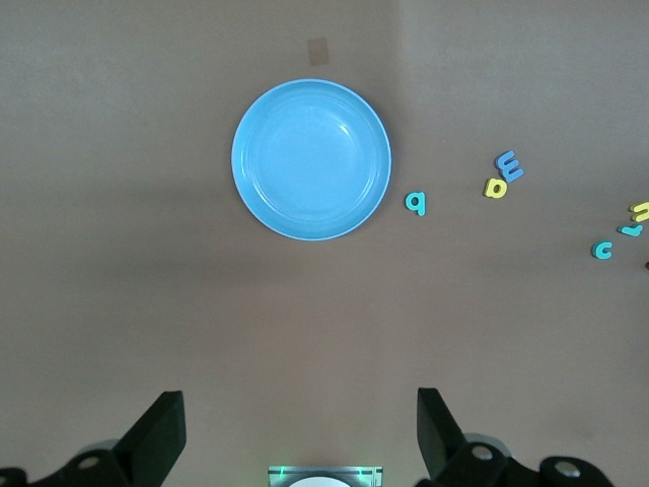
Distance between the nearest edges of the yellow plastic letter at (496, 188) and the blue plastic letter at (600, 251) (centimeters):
15.2
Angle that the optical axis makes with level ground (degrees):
73
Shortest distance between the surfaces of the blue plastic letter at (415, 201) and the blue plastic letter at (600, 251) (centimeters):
24.1
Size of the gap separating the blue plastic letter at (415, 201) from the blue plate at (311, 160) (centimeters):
3.6
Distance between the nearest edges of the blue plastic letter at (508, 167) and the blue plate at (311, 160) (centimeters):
13.9
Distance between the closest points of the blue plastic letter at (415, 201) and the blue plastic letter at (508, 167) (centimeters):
9.6
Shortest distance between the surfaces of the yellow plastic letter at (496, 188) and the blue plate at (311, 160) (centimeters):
13.1
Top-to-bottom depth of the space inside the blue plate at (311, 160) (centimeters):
2.0
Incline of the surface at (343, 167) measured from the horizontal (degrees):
1
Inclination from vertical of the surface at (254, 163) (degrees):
68
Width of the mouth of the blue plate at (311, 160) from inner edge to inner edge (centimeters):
18.7
